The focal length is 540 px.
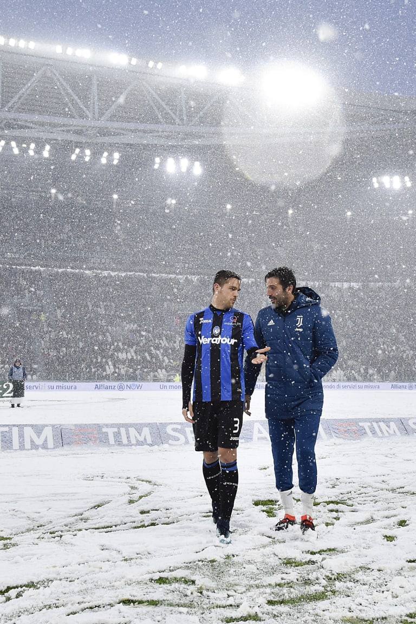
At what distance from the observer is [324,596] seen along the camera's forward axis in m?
2.67

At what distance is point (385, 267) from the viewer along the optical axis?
36.8m

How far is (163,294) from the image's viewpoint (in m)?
33.8

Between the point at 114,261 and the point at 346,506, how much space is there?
2952 cm

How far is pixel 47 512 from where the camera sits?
176 inches

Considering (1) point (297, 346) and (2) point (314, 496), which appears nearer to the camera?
(1) point (297, 346)

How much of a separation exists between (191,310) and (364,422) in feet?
80.3

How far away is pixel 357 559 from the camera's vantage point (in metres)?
3.22

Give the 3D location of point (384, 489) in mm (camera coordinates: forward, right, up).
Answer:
(5250, 1726, -1737)

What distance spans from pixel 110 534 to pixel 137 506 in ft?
2.80

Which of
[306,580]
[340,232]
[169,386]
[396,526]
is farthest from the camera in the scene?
[340,232]

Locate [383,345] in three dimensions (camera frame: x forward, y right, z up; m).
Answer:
(32.12, 10.50, -1.99)

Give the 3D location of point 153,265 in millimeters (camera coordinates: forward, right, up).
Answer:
(33750, -3415, 2940)

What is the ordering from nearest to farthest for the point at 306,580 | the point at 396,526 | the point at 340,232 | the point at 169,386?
the point at 306,580, the point at 396,526, the point at 169,386, the point at 340,232

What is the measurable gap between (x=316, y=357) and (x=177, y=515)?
5.54 ft

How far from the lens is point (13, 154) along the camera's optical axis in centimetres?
2856

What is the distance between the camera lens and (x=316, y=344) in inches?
166

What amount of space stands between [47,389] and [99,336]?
653 cm

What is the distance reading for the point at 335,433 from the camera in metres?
8.88

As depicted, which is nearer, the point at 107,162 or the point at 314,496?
the point at 314,496

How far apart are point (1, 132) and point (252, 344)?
2451 cm

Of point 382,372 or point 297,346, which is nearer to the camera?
point 297,346

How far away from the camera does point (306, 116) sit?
2572 cm
